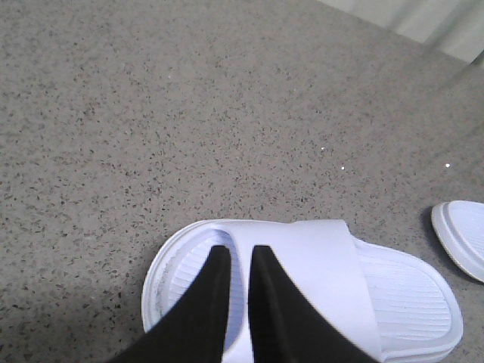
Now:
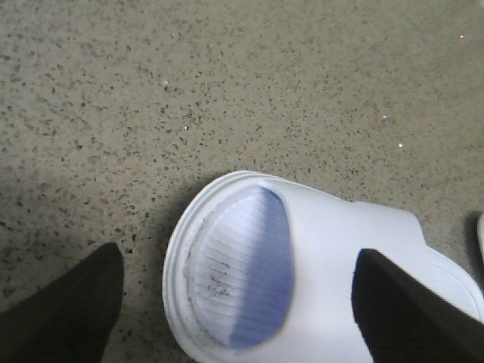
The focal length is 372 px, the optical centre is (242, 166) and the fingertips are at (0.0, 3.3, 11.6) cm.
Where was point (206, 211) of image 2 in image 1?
[167, 258]
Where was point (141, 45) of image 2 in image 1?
[101, 147]
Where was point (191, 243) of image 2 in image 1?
[158, 284]
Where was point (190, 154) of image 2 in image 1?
[155, 219]
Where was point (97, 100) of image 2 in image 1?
[73, 197]
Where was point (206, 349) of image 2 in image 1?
out of view
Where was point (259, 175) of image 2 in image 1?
[212, 221]
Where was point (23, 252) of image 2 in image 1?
[34, 324]
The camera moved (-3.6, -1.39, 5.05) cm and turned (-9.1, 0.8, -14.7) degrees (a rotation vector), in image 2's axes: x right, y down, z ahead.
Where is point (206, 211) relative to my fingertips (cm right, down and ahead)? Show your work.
Same point in image 1: (167, 258)
Lens distortion: small
With the camera's turn undone = (167, 258) rotated by (9.1, -0.8, 14.7) degrees = (150, 176)
Parallax in x = 150 - 206 = -56 px
Pixels from centre = 150 - 242 = -92 px
Depth = (focal length * move right - pixels from centre * move ahead) / parallax = (372 * (-3.6) - (-92) * 5.05) / (-56) = (-1339.2 - (-464.6)) / (-56) = -874.6 / (-56) = 15.6 cm
Right of the camera = (x - centre x) * depth / focal length = (206 - 242) * 15.6 / 372 = -1.5 cm
Down from the camera = (y - centre y) * depth / focal length = (211 - 166) * 15.6 / 372 = 1.9 cm
Offset = (right, down, depth) - fingertips = (-1.5, 1.9, 15.6) - (0.0, 3.3, 11.6) = (-1.5, -1.4, 4.0) cm
If I closed now, would that point be between the fingertips? no
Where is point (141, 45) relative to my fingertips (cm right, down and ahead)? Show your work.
Same point in image 1: (101, 147)
Lens distortion: small
With the camera's turn undone = (101, 147) rotated by (9.1, -0.8, 14.7) degrees = (108, 50)
Parallax in x = 108 - 141 = -33 px
Pixels from centre = 108 - 242 = -134 px
Depth = (focal length * move right - pixels from centre * move ahead) / parallax = (372 * (-3.6) - (-134) * 5.05) / (-33) = (-1339.2 - (-676.7)) / (-33) = -662.5 / (-33) = 20.1 cm
Right of the camera = (x - centre x) * depth / focal length = (141 - 242) * 20.1 / 372 = -5.5 cm
Down from the camera = (y - centre y) * depth / focal length = (45 - 166) * 20.1 / 372 = -6.5 cm
Offset = (right, down, depth) - fingertips = (-5.5, -6.5, 20.1) - (0.0, 3.3, 11.6) = (-5.5, -9.8, 8.5) cm
If I closed now, would that point be between the fingertips? no
